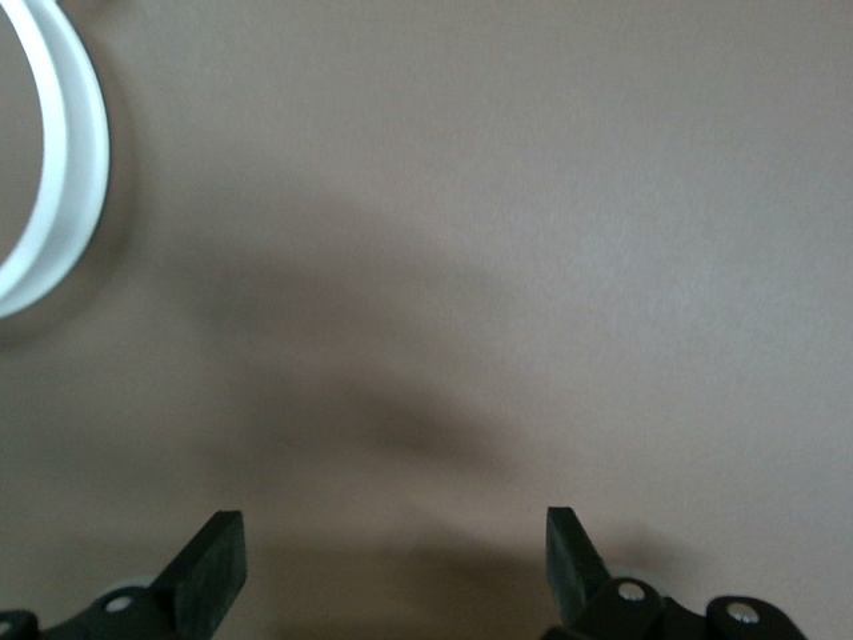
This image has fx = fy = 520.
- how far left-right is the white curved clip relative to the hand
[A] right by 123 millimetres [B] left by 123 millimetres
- B
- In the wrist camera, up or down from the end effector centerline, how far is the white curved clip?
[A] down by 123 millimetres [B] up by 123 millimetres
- B
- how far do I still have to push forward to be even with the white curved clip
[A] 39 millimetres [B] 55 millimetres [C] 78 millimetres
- A
